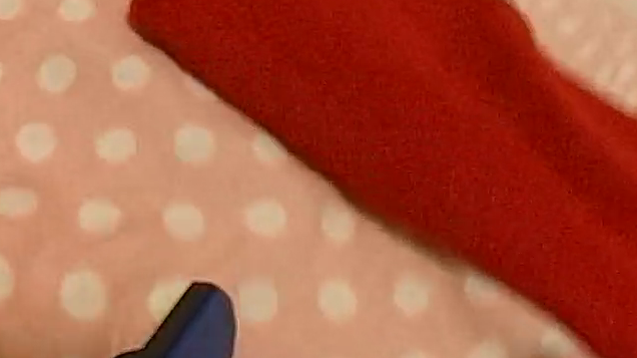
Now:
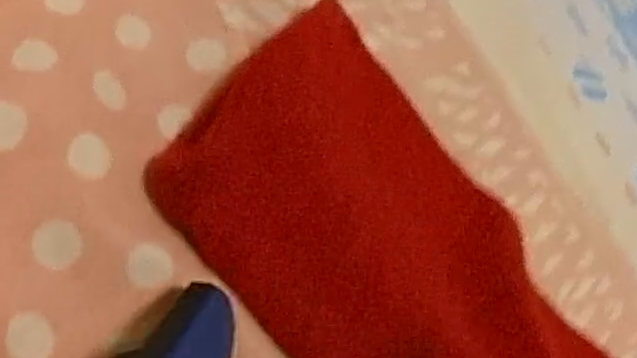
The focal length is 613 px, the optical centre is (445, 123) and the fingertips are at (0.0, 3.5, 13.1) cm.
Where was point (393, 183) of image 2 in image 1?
out of view
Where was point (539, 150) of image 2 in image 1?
out of view
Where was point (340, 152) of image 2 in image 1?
out of view
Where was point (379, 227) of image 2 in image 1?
[349, 17]
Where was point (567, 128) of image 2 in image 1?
out of view
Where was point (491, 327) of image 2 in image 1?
[502, 98]
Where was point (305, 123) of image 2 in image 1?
out of view
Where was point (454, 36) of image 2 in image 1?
out of view
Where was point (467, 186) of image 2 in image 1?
out of view
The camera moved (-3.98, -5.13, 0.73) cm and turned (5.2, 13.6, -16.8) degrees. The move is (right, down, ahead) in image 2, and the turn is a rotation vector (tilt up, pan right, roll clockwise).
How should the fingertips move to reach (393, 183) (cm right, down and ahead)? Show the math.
Match in image 1: out of view, so can't triangulate
Estimated depth ≈ 16.1 cm
Right of the camera = (x - centre x) × depth / focal length = (393 - 445) × 16.1 / 613 = -1.4 cm
Down from the camera = (y - centre y) × depth / focal length = (183 - 123) × 16.1 / 613 = 1.6 cm
From the fingertips = (right, down, depth) - fingertips = (-1.4, 1.6, 16.1) - (0.0, 3.5, 13.1) = (-1.4, -1.9, 3.0) cm
Would the fingertips close on that exact spot? no
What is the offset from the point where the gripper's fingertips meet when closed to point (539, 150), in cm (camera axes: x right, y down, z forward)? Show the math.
Match in image 1: out of view, so can't triangulate
Estimated depth ≈ 26.2 cm
Right of the camera = (x - centre x) × depth / focal length = (539 - 445) × 26.2 / 613 = 4.0 cm
Down from the camera = (y - centre y) × depth / focal length = (150 - 123) × 26.2 / 613 = 1.2 cm
From the fingertips = (right, down, depth) - fingertips = (4.0, 1.2, 26.2) - (0.0, 3.5, 13.1) = (4.0, -2.3, 13.1) cm
Would the fingertips close on that exact spot? no
